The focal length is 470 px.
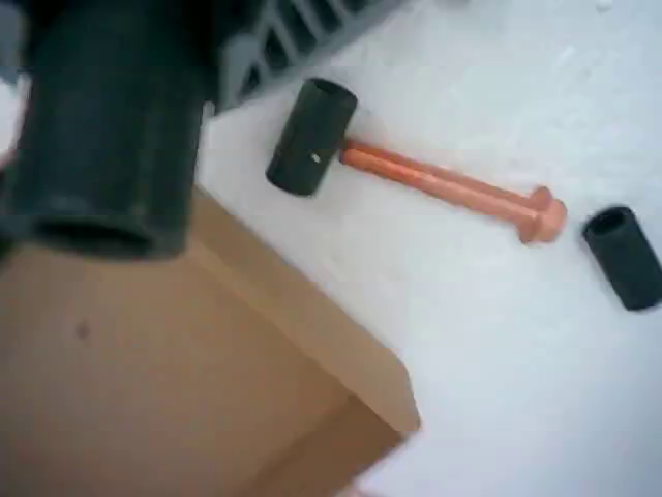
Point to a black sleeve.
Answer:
(103, 135)

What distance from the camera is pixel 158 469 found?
0.27m

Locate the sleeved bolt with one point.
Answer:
[445,187]

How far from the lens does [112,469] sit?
268 millimetres

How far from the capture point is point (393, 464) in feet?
0.86

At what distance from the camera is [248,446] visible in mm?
265

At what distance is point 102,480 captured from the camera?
10.60 inches

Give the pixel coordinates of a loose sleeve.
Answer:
[621, 269]

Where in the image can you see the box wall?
(155, 382)
